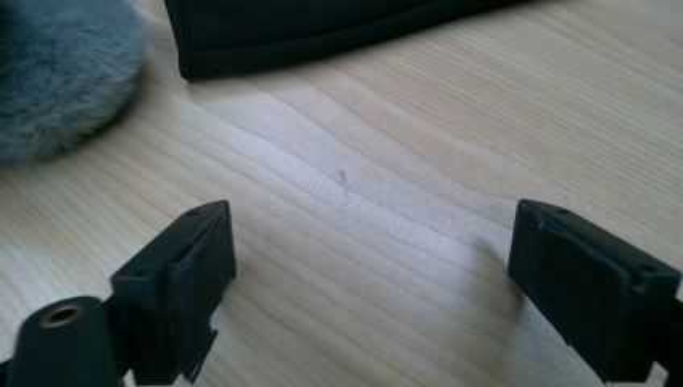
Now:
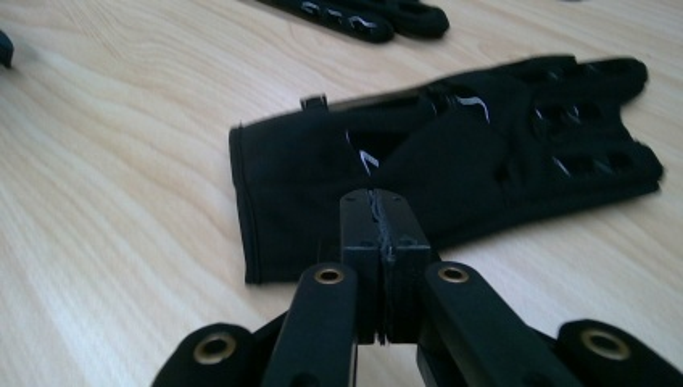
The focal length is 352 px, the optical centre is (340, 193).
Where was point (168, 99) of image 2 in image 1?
out of view
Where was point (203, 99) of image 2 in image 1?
out of view
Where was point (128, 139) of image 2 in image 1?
out of view
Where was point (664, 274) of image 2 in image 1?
[599, 48]
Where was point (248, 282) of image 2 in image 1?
[184, 77]
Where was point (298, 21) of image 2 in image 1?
out of view
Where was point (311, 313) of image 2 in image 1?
on the gripper
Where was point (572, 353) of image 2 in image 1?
on the gripper
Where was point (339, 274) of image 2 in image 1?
on the gripper
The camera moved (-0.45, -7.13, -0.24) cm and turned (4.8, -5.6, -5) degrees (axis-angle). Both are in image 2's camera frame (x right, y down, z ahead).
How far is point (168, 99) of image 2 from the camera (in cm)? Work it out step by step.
In image 1: out of view, so can't triangulate
Depth by eye ≈ 20.2 cm
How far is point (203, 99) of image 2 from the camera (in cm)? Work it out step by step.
In image 1: out of view, so can't triangulate
Depth by eye ≈ 20.0 cm
